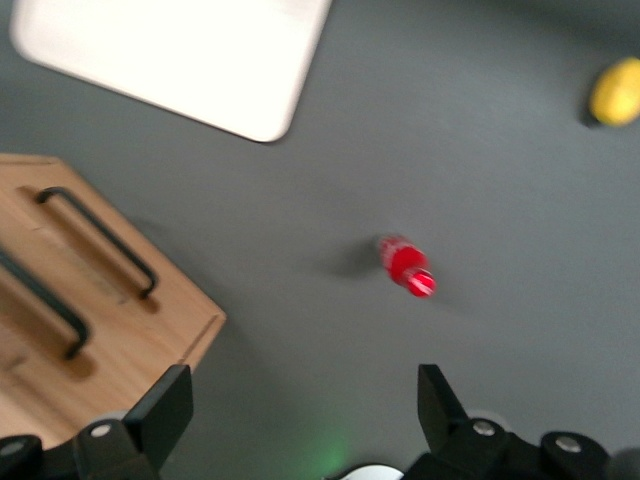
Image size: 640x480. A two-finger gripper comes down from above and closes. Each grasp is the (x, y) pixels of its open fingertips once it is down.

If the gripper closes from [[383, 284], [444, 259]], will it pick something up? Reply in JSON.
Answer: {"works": true}

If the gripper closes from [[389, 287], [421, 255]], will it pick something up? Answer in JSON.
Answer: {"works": false, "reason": "slips"}

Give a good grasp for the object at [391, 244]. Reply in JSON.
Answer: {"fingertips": [[398, 291], [432, 265]]}

